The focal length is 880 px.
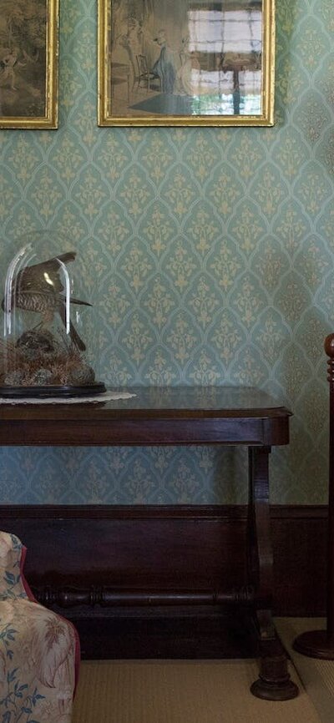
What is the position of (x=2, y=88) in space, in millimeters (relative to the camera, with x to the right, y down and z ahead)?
(-619, -1032, 3322)

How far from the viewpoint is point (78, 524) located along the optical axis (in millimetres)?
3338

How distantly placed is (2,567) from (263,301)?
177 centimetres

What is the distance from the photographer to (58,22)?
331 cm

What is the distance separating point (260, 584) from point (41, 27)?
2172mm

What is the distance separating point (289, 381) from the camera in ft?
11.1

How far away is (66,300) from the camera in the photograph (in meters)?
3.06

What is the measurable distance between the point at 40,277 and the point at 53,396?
44 centimetres

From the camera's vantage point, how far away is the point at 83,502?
3385 millimetres

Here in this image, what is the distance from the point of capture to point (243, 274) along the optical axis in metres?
3.37

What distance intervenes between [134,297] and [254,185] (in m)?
0.62

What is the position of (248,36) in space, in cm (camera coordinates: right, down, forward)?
(31, -122, 330)

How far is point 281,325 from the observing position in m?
3.38

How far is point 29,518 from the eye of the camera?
131 inches

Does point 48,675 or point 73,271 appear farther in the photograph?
point 73,271

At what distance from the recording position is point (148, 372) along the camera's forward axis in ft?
11.1

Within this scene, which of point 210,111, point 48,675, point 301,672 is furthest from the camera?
point 210,111

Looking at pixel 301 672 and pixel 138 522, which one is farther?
pixel 138 522

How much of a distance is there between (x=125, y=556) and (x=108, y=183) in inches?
56.0

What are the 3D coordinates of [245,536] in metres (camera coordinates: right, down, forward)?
(0.30, 0.66, 3.34)

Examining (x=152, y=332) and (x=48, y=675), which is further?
(x=152, y=332)

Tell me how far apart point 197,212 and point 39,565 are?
4.83ft

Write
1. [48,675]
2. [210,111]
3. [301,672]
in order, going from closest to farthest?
[48,675] → [301,672] → [210,111]
